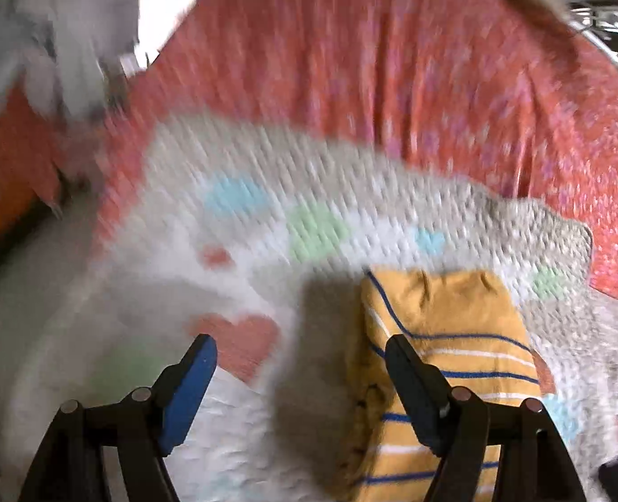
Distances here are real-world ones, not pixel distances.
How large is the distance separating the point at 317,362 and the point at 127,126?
1.483 feet

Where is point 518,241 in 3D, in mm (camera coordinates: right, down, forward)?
(345, -20, 359)

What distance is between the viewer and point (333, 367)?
270 millimetres

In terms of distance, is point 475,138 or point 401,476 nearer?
point 401,476

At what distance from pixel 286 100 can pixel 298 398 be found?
1.271ft

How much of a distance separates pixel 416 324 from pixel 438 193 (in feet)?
0.696

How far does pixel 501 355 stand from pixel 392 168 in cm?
28.0

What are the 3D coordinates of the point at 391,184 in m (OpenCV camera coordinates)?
(0.118, -0.096, 0.376)

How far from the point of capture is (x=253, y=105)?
1.224 feet

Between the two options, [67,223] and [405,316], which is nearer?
[405,316]

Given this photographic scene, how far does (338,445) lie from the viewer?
0.641ft

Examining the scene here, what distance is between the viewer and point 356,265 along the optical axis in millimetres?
377

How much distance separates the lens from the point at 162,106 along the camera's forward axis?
1.172ft

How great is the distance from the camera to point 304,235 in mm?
390

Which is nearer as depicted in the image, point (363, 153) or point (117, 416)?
point (117, 416)

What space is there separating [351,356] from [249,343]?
111mm

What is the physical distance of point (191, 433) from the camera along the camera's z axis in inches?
7.29

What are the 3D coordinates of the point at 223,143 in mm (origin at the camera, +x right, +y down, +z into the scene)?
(-130, -166, 388)

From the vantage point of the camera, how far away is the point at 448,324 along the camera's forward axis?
0.250 metres

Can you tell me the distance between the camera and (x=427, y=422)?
0.220 ft

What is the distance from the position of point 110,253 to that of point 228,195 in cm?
21.7

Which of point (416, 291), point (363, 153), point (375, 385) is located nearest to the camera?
point (375, 385)

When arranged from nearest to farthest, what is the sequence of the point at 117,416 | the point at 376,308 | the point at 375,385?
the point at 117,416, the point at 375,385, the point at 376,308
